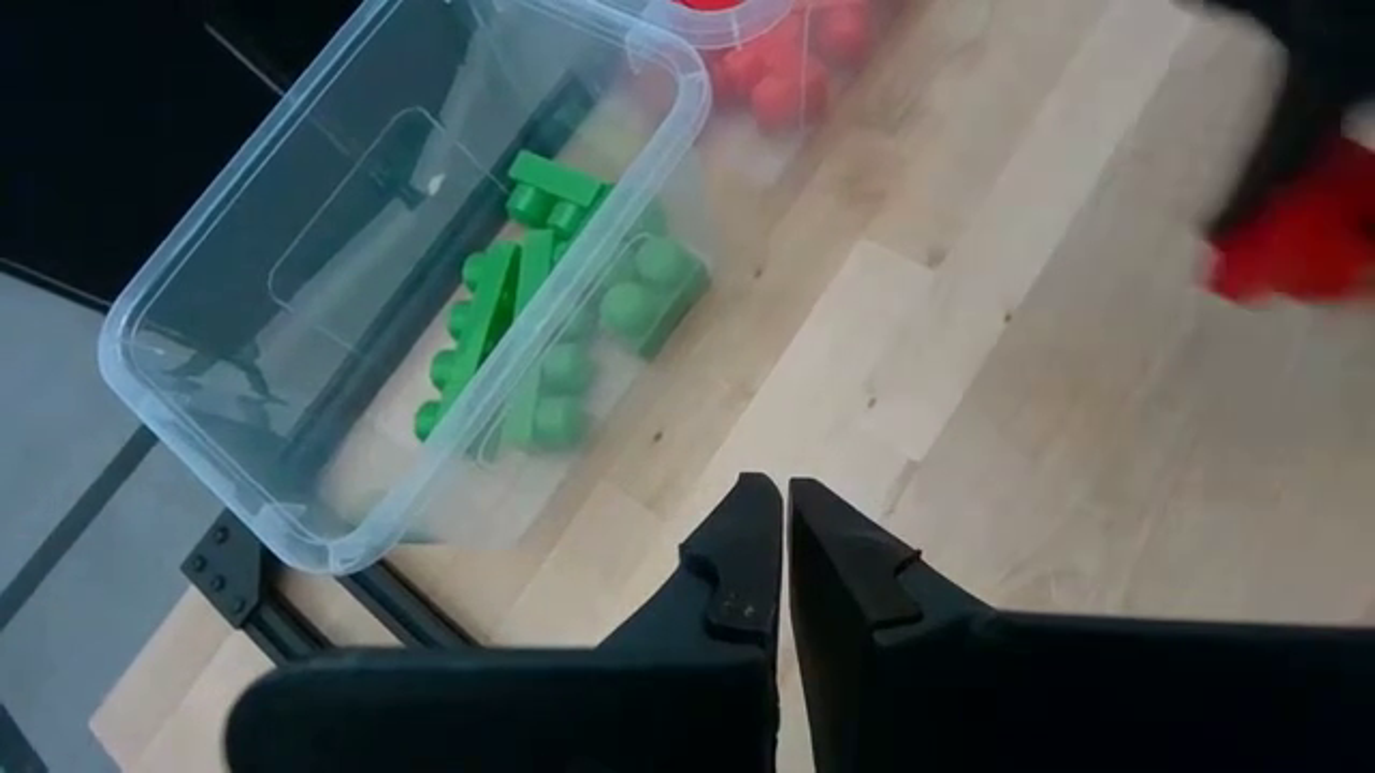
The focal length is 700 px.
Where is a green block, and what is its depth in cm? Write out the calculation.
Position in the image: (647, 301)
Opposite edges: (619, 340), (684, 252)
Size in pixels = sqrt((684 - 619)^2 + (340 - 252)^2) = 109 px
Actual size ≈ 5.8 cm
Depth = focal length * actual size / size in pixels = 700 * 5.8 / 109 = 37.2 cm
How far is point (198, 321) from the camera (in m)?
0.344
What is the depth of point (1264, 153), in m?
0.218
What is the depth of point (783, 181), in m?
0.424
